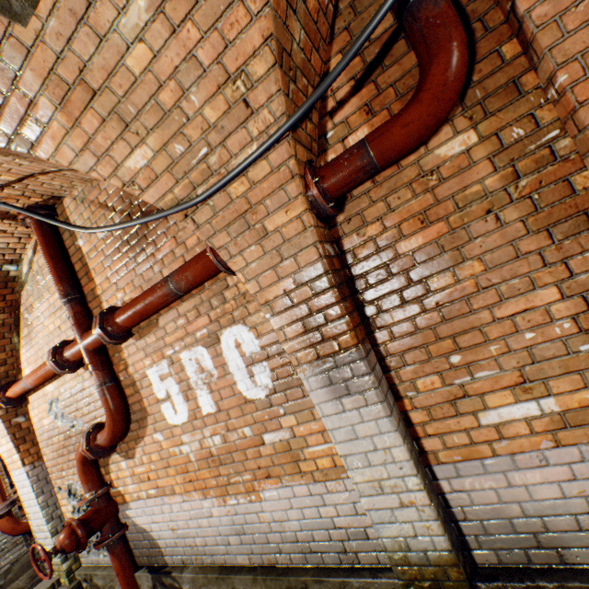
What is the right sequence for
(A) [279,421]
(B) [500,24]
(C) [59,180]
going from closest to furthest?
(B) [500,24] < (A) [279,421] < (C) [59,180]

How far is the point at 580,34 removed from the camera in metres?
1.22

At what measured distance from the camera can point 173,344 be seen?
8.96 ft

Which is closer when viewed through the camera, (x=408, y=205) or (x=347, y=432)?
(x=408, y=205)

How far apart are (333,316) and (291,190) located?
0.78 meters

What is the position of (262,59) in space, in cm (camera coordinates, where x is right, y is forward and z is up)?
(-15, 139, 111)

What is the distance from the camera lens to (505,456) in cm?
169

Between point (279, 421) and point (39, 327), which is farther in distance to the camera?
point (39, 327)

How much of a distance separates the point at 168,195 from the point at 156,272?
3.45ft

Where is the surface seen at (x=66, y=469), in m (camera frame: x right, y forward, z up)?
(-3.01, 3.90, -2.32)

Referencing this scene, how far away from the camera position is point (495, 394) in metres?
1.67

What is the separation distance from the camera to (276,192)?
5.58 feet

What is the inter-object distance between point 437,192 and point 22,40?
7.21 feet

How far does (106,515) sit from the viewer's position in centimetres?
334

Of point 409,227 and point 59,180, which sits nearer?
point 409,227

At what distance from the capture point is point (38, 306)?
368cm

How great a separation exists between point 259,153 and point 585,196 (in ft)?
5.30

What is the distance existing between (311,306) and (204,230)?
2.82 ft

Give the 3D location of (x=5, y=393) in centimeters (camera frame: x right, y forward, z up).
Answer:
(-387, 394, -132)

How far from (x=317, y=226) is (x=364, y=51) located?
3.47 ft

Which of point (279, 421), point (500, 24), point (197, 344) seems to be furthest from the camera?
point (197, 344)

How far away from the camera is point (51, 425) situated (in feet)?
12.9

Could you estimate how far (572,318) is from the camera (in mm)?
1480
